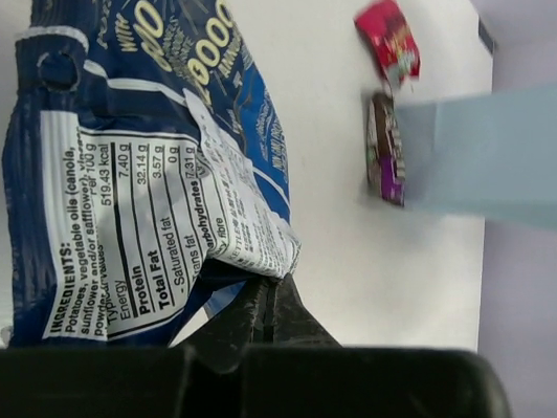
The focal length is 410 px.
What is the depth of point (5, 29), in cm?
18.4
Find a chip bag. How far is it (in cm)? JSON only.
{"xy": [146, 156], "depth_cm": 10.6}
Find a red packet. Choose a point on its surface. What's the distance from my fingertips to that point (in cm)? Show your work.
Where the fingertips would meet: at (273, 280), depth: about 14.9 cm
Red packet: at (383, 25), depth: about 42.4 cm
Forward = object depth - fingertip depth = 42.4 - 14.9 = 27.5 cm
Right of the fingertips: about 10.4 cm
Down from the fingertips: about -23.3 cm
Distance = sqrt(forward^2 + right^2 + down^2) = sqrt(27.5^2 + 10.4^2 + (-23.3)^2) = 37.5 cm
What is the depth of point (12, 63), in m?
0.187
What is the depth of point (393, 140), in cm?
42.9
